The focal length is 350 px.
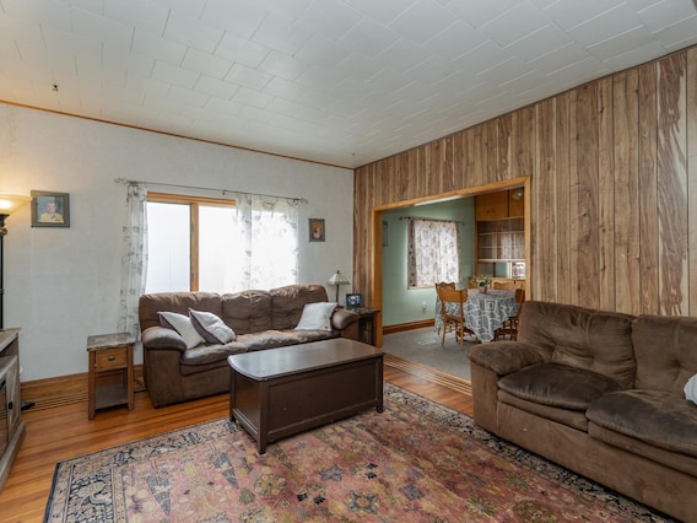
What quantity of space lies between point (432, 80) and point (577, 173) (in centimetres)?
144

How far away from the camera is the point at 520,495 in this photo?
199cm

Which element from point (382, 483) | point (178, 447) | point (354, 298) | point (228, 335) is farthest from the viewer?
point (354, 298)

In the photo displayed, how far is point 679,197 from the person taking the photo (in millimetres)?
2475

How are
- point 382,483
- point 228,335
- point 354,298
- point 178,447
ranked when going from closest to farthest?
point 382,483, point 178,447, point 228,335, point 354,298

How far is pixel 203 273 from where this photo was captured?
14.1 ft

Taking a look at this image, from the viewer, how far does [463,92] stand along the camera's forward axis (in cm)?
305

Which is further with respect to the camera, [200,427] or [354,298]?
[354,298]

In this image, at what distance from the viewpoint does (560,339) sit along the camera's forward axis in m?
2.82

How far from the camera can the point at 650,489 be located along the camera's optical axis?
6.03 feet

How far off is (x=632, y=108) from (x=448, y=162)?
1.70 meters

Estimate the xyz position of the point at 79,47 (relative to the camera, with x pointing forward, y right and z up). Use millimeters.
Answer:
(2341, -1799, 1429)

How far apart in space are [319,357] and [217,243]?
236 centimetres

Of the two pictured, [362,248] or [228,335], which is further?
[362,248]

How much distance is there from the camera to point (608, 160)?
281 cm

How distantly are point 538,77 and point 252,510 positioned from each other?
3.54 meters

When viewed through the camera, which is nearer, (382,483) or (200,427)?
(382,483)

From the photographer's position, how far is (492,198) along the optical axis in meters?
7.26

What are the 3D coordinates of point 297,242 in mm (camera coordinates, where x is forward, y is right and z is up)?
(4949, -718, 267)

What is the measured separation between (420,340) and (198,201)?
12.6 ft

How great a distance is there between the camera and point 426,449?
8.02 ft

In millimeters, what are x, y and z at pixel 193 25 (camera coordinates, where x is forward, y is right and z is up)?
(2122, -937, 1424)

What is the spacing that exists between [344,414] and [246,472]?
87cm
